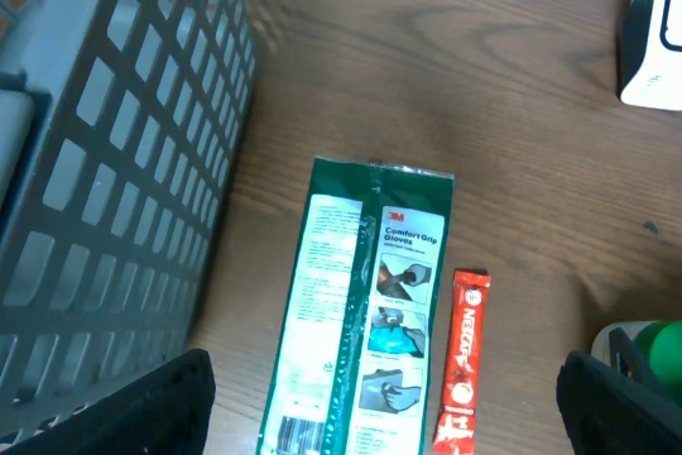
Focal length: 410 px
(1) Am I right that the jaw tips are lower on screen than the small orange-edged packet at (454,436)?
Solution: no
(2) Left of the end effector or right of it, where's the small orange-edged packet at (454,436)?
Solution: right
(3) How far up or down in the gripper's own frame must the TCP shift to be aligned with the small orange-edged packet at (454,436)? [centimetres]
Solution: down 23.7
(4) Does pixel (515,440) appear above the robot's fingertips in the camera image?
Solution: no
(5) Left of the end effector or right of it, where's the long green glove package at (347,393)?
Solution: left
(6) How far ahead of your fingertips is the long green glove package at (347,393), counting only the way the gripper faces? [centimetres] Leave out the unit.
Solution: 17.6
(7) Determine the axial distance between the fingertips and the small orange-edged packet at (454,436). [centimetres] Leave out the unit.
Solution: 16.1
